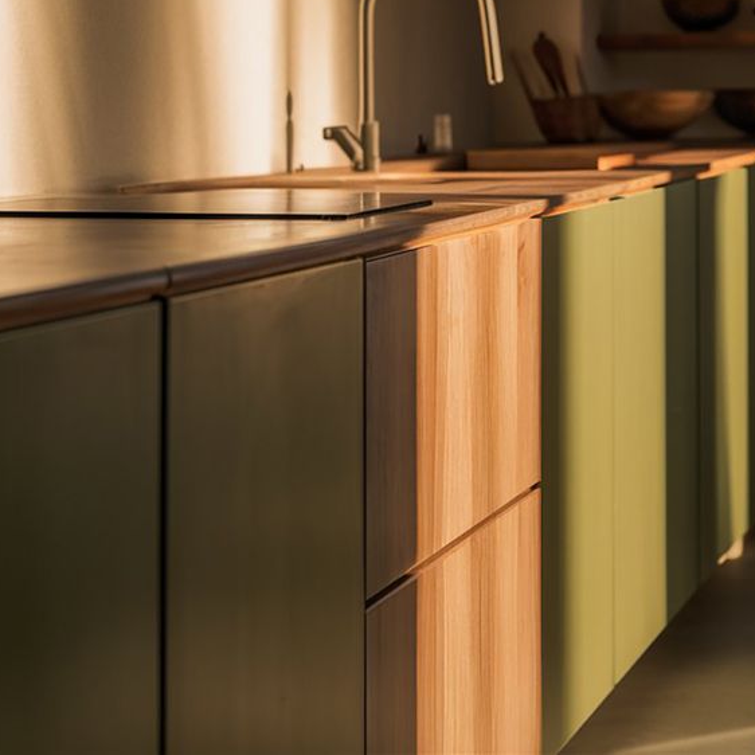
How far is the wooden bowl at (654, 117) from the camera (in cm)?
468.4
